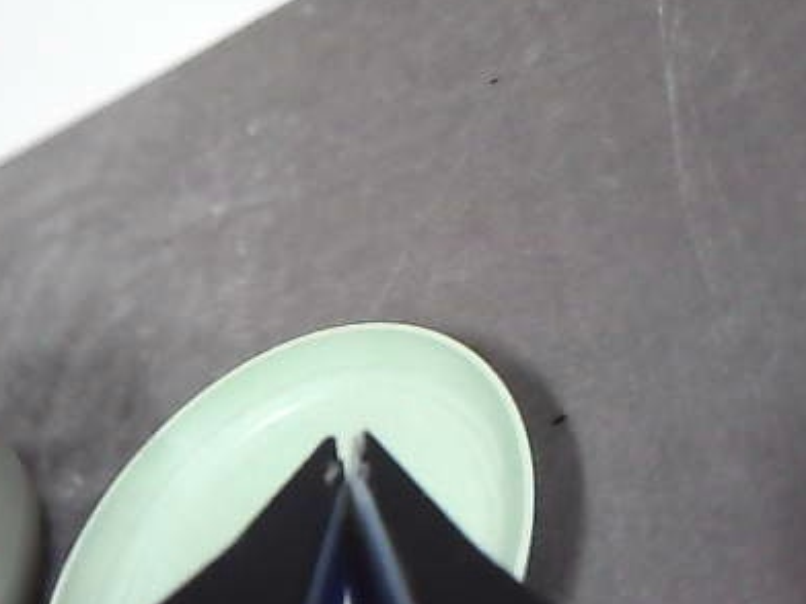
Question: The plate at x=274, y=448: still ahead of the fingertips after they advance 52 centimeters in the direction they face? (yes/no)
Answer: No.

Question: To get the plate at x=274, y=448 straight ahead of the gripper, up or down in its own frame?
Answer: Down.

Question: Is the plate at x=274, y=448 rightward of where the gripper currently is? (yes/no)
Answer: No.

